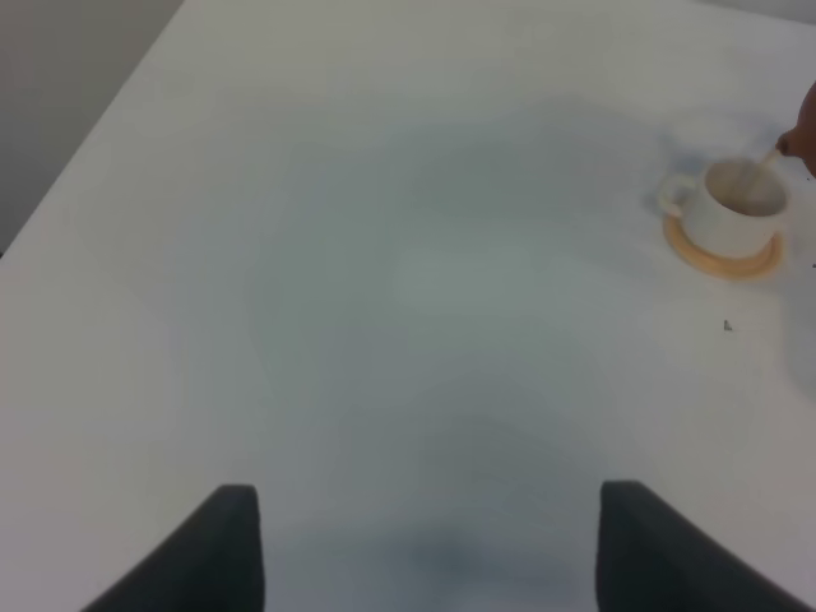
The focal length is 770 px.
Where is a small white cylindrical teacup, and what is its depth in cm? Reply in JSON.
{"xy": [738, 205], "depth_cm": 48.5}
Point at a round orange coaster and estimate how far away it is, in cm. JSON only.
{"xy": [731, 268], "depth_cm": 47.8}
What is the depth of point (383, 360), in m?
0.43
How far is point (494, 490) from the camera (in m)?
0.38
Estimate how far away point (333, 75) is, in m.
0.58
